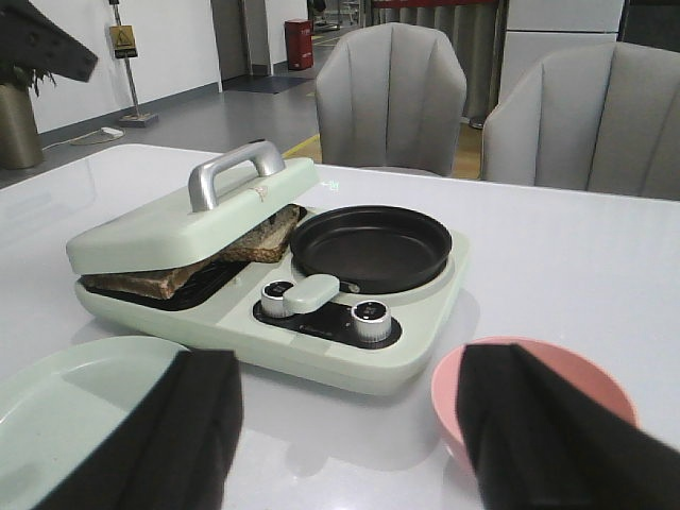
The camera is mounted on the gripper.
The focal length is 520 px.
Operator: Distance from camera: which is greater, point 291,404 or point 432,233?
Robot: Point 432,233 is more distant.
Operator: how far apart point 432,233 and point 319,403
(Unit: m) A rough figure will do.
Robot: About 0.22 m, straight-line.
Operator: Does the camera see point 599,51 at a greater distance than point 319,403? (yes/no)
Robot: Yes
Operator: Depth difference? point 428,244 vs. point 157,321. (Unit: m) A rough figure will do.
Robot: Just about 0.09 m.
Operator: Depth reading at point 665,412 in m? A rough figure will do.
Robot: I'd estimate 0.42 m.
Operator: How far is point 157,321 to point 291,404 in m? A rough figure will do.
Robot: approx 0.14 m
